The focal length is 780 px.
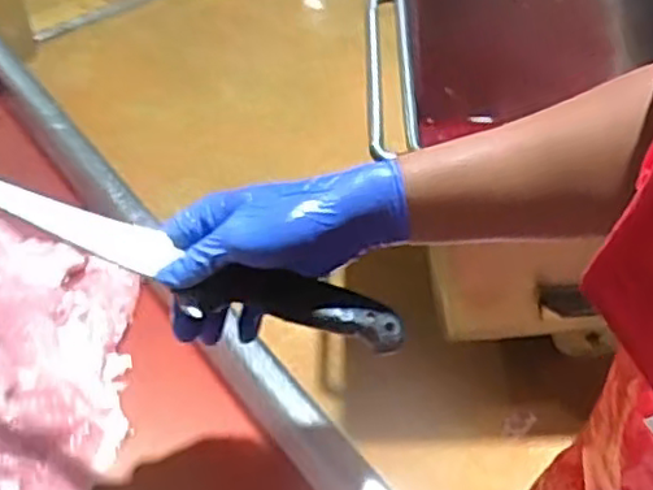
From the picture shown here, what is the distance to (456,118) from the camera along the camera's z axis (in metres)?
1.828

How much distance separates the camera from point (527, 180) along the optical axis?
0.451 metres

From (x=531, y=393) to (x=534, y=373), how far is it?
39 mm

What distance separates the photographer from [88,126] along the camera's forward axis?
2.083 meters

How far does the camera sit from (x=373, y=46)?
148.5 centimetres

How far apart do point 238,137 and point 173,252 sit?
1.621m

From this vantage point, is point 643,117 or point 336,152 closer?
point 643,117

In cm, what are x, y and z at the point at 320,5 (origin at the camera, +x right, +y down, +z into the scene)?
(-2.0, -79.9, 262.4)

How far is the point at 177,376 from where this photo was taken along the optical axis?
0.675 meters

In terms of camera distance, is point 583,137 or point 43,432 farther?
point 43,432

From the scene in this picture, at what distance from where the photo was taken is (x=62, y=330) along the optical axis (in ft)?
2.251

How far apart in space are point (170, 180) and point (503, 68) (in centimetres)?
87.6

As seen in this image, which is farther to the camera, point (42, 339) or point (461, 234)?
point (42, 339)

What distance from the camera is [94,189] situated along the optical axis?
83.8cm

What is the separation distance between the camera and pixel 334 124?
213.6 cm

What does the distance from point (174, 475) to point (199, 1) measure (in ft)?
7.138

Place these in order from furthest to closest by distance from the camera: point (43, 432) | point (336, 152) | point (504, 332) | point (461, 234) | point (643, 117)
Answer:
point (336, 152)
point (504, 332)
point (43, 432)
point (461, 234)
point (643, 117)

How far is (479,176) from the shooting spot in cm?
45.6

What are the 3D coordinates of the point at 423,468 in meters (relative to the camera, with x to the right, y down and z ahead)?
(0.185, 0.424, 1.478)

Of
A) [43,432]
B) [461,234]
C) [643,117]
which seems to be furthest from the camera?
[43,432]

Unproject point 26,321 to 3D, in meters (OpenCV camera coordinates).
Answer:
(-0.247, 0.063, 0.665)

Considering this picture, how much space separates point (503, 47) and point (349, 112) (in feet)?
1.765

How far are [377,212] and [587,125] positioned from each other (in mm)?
133
